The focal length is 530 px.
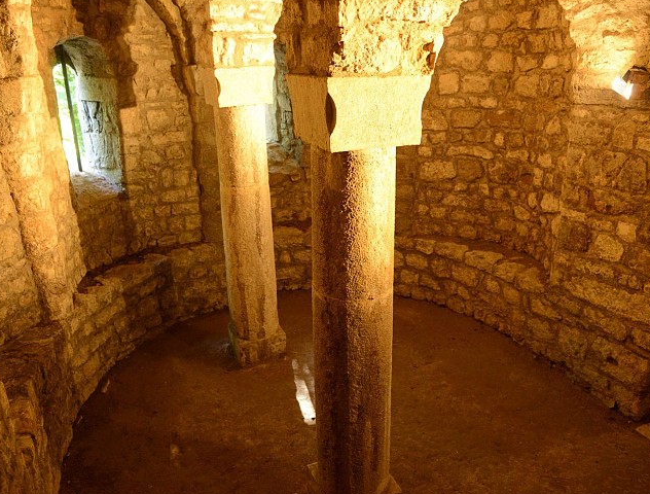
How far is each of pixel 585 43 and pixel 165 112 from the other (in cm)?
392

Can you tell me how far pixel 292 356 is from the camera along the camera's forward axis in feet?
16.2

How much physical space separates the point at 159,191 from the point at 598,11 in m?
4.28

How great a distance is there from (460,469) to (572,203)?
2.27 m

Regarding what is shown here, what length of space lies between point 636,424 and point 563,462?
79cm

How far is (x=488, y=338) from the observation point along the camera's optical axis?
205 inches

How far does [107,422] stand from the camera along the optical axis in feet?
13.5

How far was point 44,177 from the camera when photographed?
392cm

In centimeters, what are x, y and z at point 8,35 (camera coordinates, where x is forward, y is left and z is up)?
(347, 206, 138)

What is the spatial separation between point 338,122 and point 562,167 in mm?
3197

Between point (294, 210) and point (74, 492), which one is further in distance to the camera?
point (294, 210)

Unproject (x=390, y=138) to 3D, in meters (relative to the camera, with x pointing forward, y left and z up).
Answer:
(2.18, -0.27, 0.45)

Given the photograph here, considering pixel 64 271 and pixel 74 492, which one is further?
pixel 64 271

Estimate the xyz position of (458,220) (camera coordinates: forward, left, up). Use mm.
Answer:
(5748, -1444, 284)

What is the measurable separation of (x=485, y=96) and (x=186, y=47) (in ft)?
9.87

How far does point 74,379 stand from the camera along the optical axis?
4152 millimetres

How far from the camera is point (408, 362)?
484cm

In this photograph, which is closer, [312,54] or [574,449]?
[312,54]

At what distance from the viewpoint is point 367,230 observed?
228cm

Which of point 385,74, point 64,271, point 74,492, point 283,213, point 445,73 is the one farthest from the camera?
point 283,213

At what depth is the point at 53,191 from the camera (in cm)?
420

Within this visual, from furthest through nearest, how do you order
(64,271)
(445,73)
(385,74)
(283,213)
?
1. (283,213)
2. (445,73)
3. (64,271)
4. (385,74)

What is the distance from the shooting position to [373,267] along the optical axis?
2351 mm
